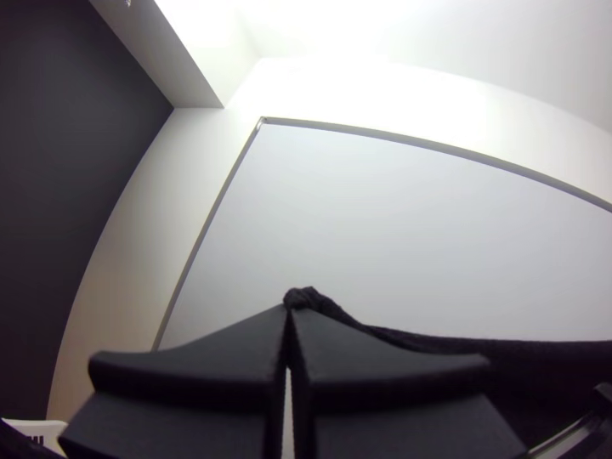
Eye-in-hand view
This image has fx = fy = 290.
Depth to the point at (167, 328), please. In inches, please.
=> 33.3 in.
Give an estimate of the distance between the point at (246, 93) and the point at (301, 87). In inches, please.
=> 10.4 in.
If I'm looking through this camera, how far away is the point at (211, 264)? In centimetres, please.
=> 90.3 cm.
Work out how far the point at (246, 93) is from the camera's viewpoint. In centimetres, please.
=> 121.7 cm.
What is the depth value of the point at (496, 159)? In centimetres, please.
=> 77.1 cm.
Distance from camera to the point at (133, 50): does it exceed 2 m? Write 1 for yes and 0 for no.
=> 0
